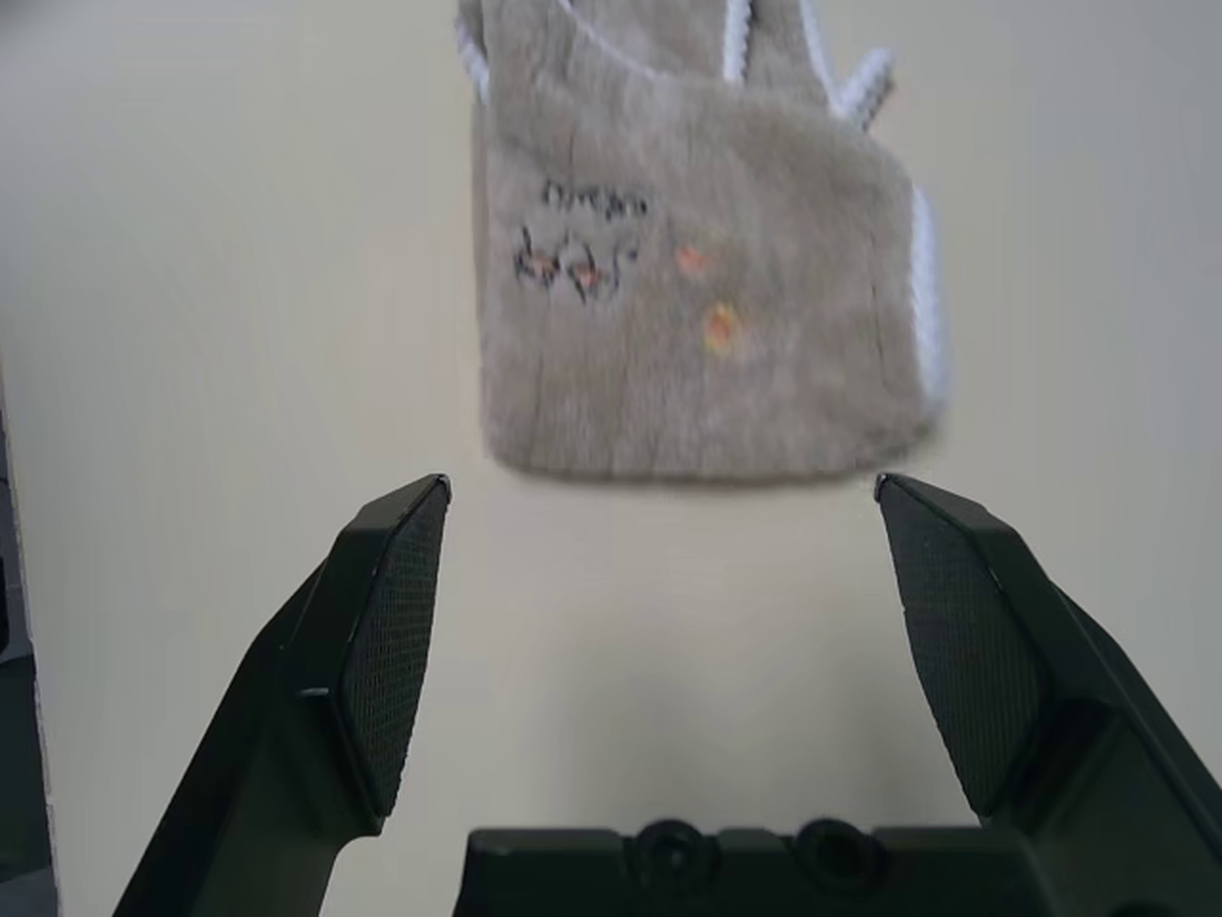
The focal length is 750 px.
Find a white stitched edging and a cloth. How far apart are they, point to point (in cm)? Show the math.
White stitched edging: at (923, 272), depth ≈ 26.1 cm
Cloth: at (707, 276), depth ≈ 26.1 cm
Gap across the image ≈ 7.6 cm
Depth gap = 26.1 - 26.1 = 0.0 cm
Straight-line distance = sqrt(gap across the image^2 + depth gap^2) = sqrt(7.6^2 + 0.0^2) = 7.6 cm
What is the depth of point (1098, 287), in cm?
25.9
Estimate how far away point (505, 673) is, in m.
0.25
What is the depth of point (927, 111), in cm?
27.7
